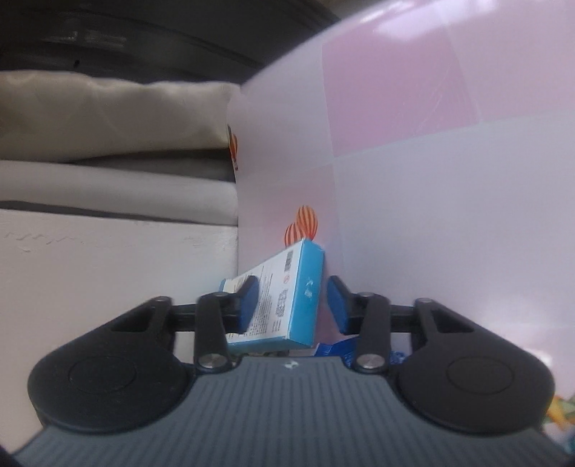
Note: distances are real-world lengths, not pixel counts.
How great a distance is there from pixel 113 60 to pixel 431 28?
0.985 feet

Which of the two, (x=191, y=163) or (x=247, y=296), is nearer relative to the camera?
(x=247, y=296)

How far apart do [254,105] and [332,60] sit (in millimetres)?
101

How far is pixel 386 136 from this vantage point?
15.5 cm

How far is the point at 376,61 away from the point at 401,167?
80mm

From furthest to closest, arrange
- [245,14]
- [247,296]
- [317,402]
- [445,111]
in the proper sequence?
[245,14] → [445,111] → [247,296] → [317,402]

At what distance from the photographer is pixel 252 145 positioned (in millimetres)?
253

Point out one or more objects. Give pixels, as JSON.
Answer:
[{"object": "carton", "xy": [288, 298]}]

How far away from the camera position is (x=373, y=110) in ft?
0.53

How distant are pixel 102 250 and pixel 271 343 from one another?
14.2 cm

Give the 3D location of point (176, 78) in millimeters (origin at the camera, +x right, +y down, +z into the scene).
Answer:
(-136, -170, 262)

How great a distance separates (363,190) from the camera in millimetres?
168

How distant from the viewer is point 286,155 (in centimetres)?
22.0

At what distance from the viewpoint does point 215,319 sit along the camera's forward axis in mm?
77

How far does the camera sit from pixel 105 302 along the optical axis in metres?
0.16

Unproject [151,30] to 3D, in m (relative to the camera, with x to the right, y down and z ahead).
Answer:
(-0.171, -0.235, 0.232)

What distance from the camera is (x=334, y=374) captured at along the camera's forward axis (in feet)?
0.18

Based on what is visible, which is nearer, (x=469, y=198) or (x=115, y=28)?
(x=469, y=198)
